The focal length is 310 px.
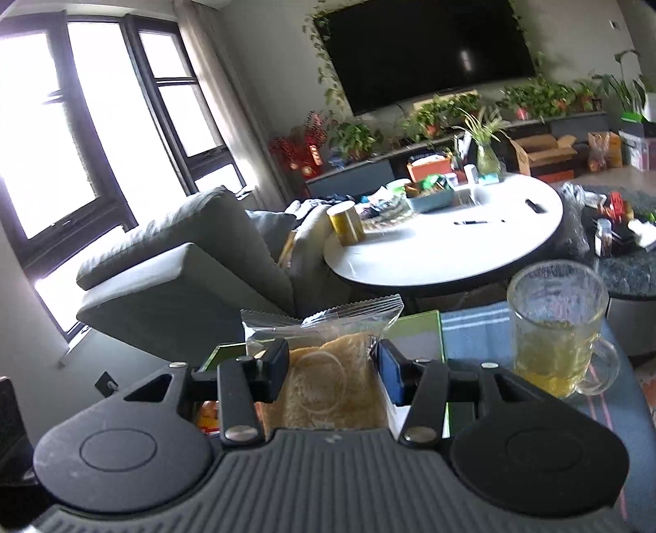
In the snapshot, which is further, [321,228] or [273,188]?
[273,188]

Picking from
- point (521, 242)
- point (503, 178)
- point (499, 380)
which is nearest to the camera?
point (499, 380)

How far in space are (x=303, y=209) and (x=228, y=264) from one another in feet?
3.222

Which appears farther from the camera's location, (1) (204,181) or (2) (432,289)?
(1) (204,181)

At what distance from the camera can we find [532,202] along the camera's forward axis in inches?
27.14

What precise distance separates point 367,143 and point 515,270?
6.008 ft

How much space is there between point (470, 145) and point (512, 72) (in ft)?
5.124

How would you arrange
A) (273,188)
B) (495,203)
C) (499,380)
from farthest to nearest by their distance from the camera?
(273,188) > (495,203) > (499,380)

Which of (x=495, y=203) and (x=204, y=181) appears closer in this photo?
(x=495, y=203)

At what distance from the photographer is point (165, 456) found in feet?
0.146

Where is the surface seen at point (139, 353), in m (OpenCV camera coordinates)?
(-0.843, 0.352, 1.114)

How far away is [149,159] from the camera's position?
1495 millimetres

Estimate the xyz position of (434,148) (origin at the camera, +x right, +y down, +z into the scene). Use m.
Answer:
(0.744, -0.900, 1.998)

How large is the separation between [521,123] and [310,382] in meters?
2.422

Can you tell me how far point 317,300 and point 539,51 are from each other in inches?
103.16

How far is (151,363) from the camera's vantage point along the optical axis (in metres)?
1.164

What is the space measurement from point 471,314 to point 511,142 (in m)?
2.025

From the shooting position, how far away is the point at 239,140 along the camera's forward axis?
6.775 ft

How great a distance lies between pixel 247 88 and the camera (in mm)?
2104

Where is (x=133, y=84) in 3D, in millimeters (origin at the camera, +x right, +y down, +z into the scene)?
(-1268, -1209, 1367)

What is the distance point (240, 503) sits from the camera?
0.037m

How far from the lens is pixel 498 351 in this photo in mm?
278

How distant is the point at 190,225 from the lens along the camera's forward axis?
21.65 inches
